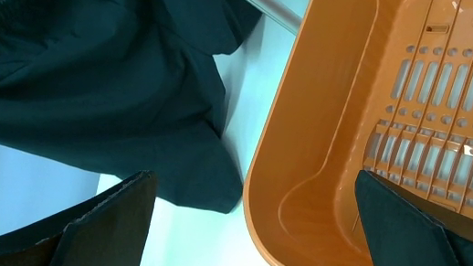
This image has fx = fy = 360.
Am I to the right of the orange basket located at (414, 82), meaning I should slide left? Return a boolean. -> false
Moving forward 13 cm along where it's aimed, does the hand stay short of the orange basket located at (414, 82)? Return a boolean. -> true
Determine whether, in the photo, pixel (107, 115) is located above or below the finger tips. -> above
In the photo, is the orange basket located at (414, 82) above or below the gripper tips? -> above
